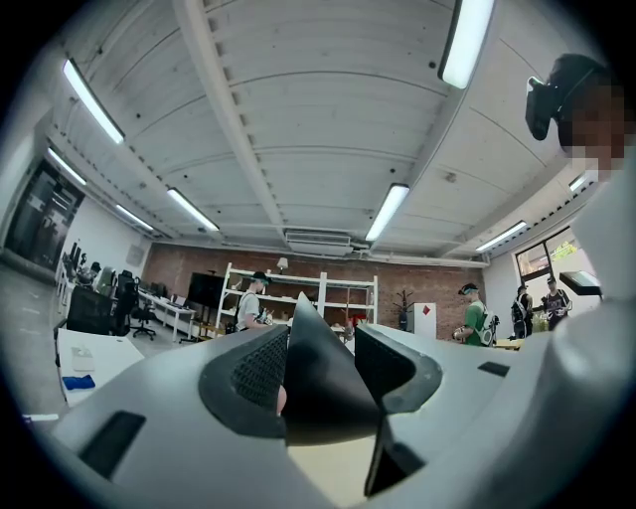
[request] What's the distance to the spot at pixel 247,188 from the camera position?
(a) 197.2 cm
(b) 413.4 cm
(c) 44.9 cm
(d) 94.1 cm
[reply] (a) 197.2 cm
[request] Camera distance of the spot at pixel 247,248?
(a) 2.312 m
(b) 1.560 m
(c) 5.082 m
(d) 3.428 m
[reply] (d) 3.428 m
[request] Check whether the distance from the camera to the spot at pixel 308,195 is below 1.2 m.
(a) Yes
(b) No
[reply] (b) No
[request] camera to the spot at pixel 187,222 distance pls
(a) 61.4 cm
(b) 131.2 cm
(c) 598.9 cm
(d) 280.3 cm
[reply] (d) 280.3 cm
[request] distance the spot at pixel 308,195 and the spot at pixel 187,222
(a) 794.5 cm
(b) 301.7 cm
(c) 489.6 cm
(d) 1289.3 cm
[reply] (b) 301.7 cm
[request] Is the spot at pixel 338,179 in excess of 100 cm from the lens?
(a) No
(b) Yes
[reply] (b) Yes
